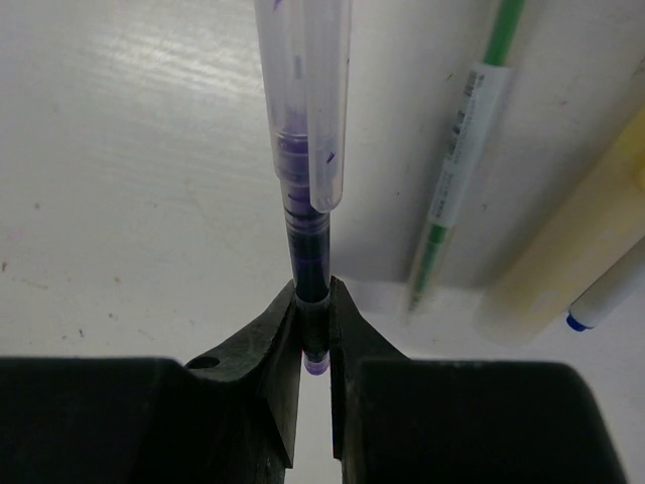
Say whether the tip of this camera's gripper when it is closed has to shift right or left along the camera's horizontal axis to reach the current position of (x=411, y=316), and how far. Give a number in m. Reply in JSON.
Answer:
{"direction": "right", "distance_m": 0.039}

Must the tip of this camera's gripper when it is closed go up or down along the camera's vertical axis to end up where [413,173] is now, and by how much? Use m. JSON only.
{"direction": "up", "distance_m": 0.039}

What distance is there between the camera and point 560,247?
0.394 feet

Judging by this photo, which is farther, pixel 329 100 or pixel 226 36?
pixel 226 36

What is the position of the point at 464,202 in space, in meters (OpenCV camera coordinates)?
(0.043, -0.012, 0.127)

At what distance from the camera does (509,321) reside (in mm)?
151

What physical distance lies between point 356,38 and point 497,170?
5.6cm

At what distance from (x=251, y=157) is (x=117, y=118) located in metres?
0.046

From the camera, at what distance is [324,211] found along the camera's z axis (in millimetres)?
96

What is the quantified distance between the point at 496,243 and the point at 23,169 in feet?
0.582

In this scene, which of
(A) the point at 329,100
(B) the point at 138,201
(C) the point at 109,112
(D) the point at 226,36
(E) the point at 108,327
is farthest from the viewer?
(E) the point at 108,327

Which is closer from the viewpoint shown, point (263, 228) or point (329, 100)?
point (329, 100)

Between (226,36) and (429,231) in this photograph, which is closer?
(226,36)

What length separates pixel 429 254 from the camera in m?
0.139

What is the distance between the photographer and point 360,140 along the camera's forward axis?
0.393 feet

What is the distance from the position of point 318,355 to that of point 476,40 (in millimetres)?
100

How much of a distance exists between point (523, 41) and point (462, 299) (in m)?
0.092

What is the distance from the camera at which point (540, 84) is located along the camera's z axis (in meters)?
0.102

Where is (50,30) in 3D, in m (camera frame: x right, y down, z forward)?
(-0.082, -0.061, 0.115)

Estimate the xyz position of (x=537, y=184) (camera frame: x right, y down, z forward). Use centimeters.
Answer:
(6.2, -1.7, 11.8)

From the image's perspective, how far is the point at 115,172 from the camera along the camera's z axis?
0.144 meters

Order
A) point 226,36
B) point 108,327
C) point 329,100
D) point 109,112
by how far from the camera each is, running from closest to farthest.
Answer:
1. point 329,100
2. point 226,36
3. point 109,112
4. point 108,327

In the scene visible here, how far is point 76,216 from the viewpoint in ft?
0.530

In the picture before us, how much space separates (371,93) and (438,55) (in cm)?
2.0

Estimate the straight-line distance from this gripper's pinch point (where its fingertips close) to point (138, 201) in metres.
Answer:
0.076

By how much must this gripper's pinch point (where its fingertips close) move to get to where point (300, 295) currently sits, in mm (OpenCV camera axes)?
(-3, -2, -33)

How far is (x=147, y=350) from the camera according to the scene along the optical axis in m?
0.217
